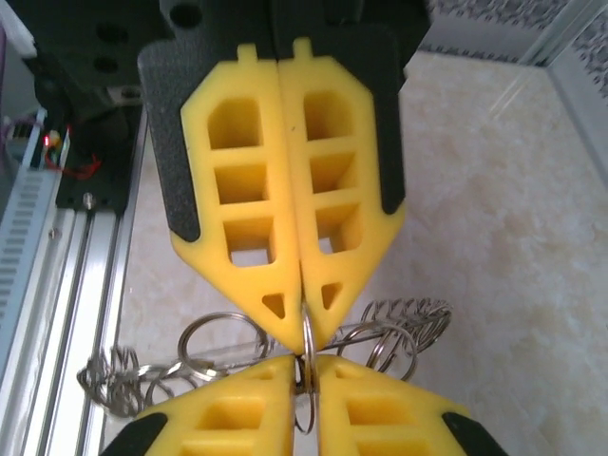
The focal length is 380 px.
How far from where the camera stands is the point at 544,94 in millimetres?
684

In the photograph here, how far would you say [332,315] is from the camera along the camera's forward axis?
0.086m

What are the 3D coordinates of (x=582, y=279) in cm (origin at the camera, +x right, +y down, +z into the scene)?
(38.2, 6.5, 50.7)

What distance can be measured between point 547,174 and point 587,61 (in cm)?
28.0

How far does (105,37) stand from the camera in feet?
0.285

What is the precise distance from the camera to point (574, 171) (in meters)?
0.603

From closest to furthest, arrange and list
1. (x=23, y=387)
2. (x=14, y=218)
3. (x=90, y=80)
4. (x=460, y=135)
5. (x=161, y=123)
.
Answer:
(x=161, y=123) → (x=90, y=80) → (x=23, y=387) → (x=14, y=218) → (x=460, y=135)

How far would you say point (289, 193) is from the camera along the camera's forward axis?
7.8cm

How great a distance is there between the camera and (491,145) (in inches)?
23.31

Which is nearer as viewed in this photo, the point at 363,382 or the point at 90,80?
the point at 363,382

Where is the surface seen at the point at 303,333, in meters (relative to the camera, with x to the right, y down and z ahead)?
(0.000, 0.023, 0.083)

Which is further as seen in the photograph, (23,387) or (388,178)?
(23,387)

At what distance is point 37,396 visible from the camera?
32.8 centimetres

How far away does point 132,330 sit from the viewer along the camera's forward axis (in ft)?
1.205

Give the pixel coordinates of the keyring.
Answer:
[306, 344]

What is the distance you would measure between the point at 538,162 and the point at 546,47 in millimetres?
319

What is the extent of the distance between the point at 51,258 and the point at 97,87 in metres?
0.351

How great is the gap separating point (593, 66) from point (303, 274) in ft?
2.785
